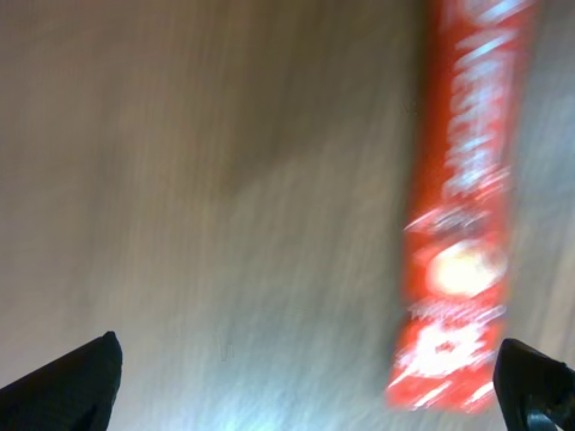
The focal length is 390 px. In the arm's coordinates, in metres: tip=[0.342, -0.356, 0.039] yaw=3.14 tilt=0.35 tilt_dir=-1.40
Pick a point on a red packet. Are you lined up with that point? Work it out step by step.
Red packet: pixel (457, 231)
Spot straight below the gripper: (316, 300)
Offset right in the image ≈ 0.046 m
Offset up in the image ≈ 0.027 m
Image right, in the arm's axes = (cos(yaw), sin(yaw)) = (cos(3.14), sin(3.14)) = (-1.000, 0.002)
Image up, in the arm's axes = (-sin(yaw), cos(yaw)) = (-0.002, -1.000)
Move = offset right × image right + offset up × image up = 0.046 × (-1.000, 0.002) + 0.027 × (-0.002, -1.000) = (-0.046, -0.027) m
Target = tip + move = (0.342, -0.356) + (-0.046, -0.027) = (0.296, -0.383) m
Distance to move = √((-0.046)² + (-0.027)²) = 0.053 m
Lined up (within 0.02 m)? 0.053 ≥ 0.02, so no
